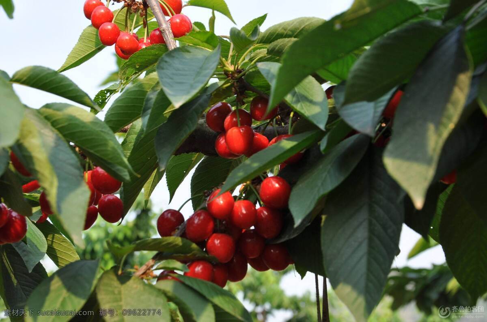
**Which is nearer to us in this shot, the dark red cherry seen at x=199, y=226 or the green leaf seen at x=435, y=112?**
The green leaf

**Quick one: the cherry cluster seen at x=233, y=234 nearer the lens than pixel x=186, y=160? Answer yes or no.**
Yes

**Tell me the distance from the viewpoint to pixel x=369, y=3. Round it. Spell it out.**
Forty-seven centimetres

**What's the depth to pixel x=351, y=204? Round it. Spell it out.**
Fifty-five centimetres

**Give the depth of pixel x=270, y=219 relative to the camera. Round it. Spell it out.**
Sixty-two centimetres

